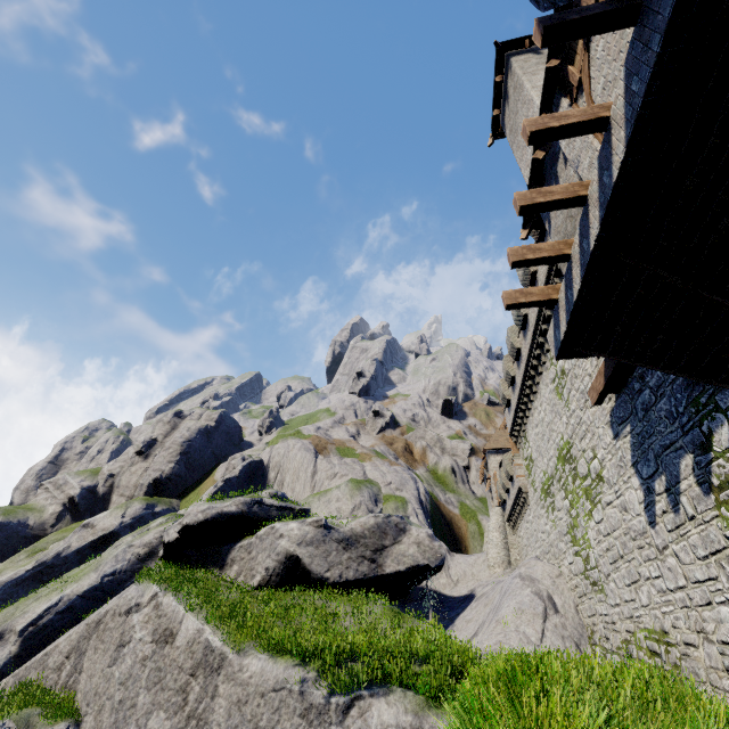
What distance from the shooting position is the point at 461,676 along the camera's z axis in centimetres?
1330

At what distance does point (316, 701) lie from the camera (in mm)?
12508

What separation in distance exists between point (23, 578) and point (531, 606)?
172 feet

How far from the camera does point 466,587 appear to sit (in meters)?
31.2

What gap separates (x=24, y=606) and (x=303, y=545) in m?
23.3

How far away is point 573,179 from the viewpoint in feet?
34.2

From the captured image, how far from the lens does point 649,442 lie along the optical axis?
10461 millimetres

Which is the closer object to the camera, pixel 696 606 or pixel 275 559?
pixel 696 606

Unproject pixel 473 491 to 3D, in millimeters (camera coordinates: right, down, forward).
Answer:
(17244, 20133, 57781)

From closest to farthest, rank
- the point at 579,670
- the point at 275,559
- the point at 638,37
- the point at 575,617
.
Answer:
the point at 638,37
the point at 579,670
the point at 575,617
the point at 275,559

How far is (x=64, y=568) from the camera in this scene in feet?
143

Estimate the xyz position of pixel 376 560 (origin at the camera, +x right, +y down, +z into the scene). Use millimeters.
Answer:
(826, 13569, 25172)

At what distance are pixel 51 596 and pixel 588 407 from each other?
39.3 m

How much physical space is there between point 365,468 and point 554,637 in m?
34.6

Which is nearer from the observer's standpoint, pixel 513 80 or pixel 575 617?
pixel 513 80

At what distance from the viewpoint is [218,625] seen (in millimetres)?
16797

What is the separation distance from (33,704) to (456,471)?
2069 inches

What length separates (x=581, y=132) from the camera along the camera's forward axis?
6.86m

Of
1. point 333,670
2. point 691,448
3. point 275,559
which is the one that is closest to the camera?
point 691,448

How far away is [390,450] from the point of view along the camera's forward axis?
2445 inches

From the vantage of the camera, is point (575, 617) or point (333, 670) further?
point (575, 617)

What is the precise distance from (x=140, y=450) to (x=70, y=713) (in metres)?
49.8

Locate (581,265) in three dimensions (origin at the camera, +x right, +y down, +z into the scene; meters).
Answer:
(5.03, -2.28, 8.45)
